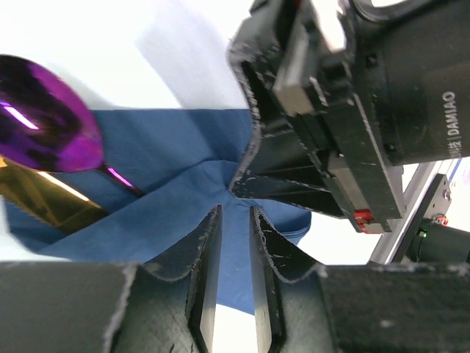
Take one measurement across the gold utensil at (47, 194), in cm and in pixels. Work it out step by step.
Actual span ≈ 1.9 cm
Endpoints: (34, 217), (57, 179)
Span in pixels = √((57 − 34)² + (217 − 179)²) = 44 px
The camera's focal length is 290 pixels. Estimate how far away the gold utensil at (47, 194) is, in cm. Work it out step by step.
Depth = focal length × actual span ÷ span in pixels = 290 × 1.9 ÷ 44 = 12.5 cm
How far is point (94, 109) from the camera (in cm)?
13.6
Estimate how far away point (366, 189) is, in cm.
10.3
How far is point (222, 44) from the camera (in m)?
0.17
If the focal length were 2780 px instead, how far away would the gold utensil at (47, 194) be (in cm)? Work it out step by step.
Depth = focal length × actual span ÷ span in pixels = 2780 × 1.9 ÷ 44 = 120.0 cm
